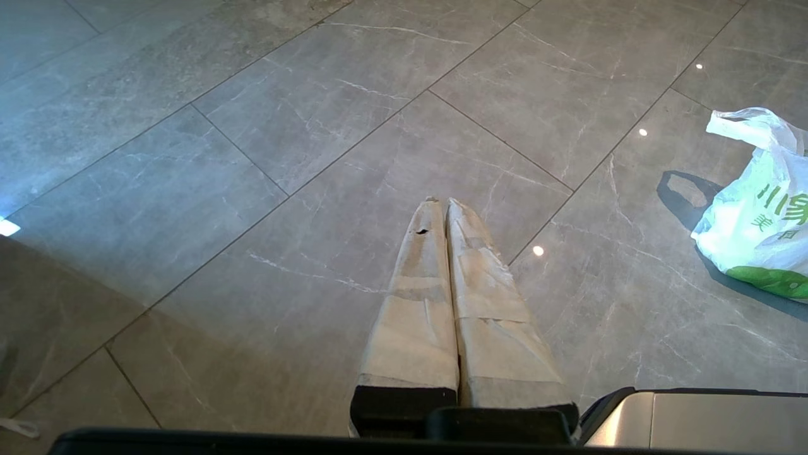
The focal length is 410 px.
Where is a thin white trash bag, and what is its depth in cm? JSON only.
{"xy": [750, 232], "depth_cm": 68.6}
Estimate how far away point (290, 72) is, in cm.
100.8
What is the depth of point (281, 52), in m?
1.041
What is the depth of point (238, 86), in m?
0.988
